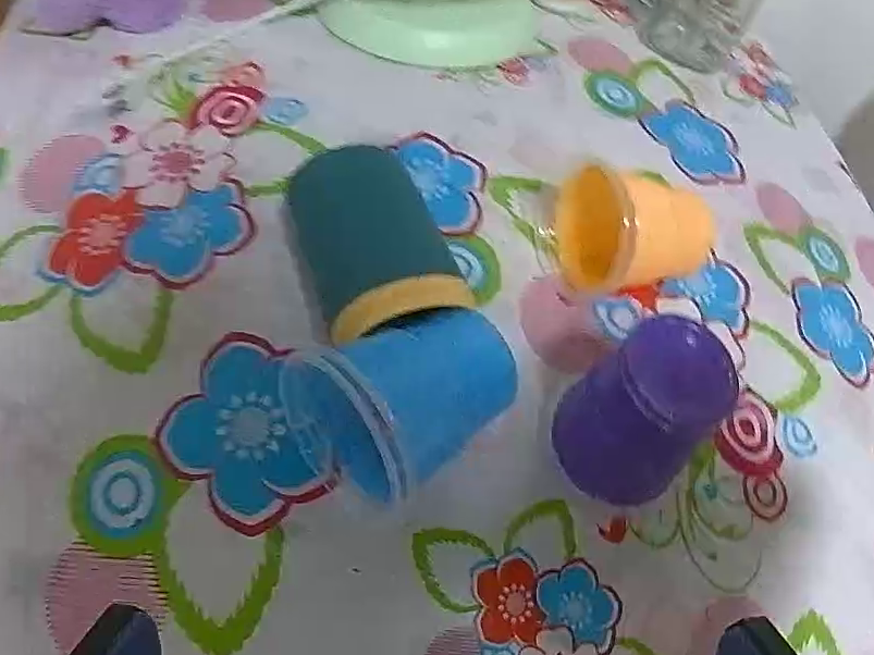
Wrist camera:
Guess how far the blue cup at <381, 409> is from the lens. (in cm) Around 23.5 centimeters.
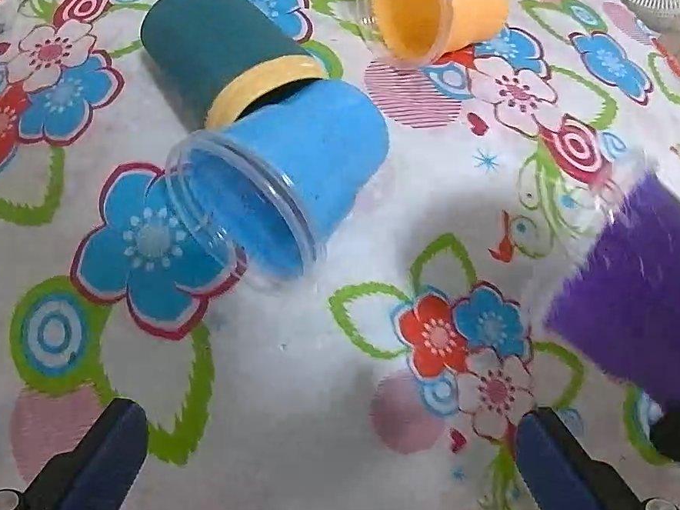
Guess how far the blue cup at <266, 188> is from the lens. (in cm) Around 15.4 centimeters.
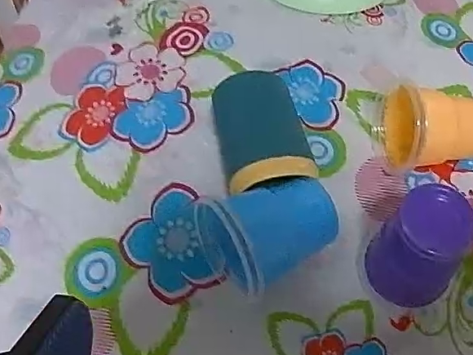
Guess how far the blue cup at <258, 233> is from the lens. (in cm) Around 30.5 centimeters.
